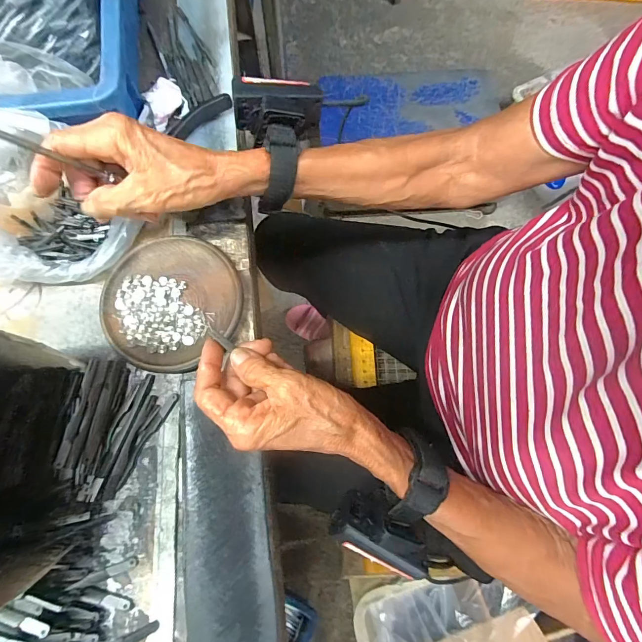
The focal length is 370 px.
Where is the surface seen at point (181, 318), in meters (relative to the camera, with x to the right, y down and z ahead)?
(-0.116, -0.002, 0.307)

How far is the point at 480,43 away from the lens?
1.247 metres

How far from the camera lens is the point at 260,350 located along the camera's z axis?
26.6 cm

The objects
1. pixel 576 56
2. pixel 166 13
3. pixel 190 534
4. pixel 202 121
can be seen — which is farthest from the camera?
pixel 576 56

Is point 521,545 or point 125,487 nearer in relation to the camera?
point 521,545

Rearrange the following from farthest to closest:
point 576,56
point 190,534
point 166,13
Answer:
1. point 576,56
2. point 166,13
3. point 190,534

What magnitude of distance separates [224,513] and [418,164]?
0.310 meters

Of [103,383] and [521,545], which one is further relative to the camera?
[103,383]

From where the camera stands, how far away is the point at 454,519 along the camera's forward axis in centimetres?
24.2

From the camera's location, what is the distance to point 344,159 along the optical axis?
295 mm

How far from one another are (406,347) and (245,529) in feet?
0.948

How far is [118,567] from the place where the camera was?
26.5cm

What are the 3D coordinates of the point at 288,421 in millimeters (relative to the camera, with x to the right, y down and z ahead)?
(-20, 61, 224)

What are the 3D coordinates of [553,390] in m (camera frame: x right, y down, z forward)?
(0.154, 0.046, 0.244)

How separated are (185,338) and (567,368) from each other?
0.910ft

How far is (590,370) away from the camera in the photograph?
0.221 m

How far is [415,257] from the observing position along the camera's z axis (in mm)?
459

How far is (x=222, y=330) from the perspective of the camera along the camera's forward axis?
0.302 m

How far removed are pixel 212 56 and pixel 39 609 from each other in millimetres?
484

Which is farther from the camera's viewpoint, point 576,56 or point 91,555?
point 576,56

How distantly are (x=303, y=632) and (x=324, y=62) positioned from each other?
5.017 ft

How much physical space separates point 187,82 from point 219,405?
0.328 meters

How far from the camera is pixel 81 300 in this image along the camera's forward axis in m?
0.319
